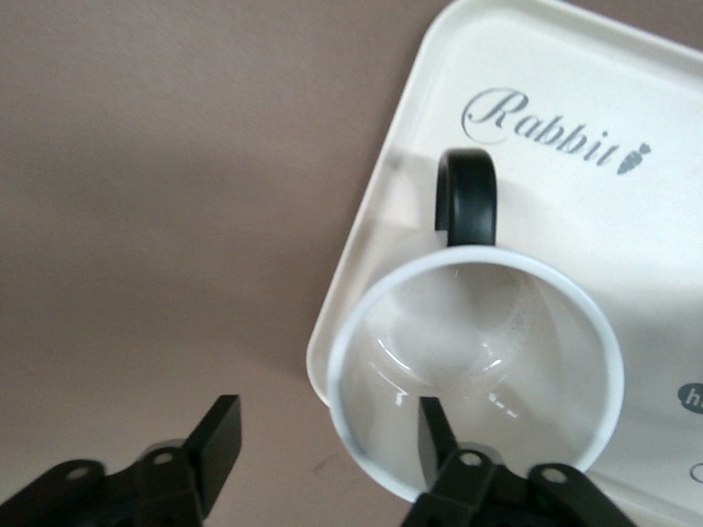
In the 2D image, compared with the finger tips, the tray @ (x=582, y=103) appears higher.
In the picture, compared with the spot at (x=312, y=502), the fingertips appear higher.
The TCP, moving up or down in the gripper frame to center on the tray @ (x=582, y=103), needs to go 13 centimeters up.
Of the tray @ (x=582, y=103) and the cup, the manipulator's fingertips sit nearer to the cup.
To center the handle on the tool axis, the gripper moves 5 centimeters to the right and 9 centimeters up.
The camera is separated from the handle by 14 centimeters.
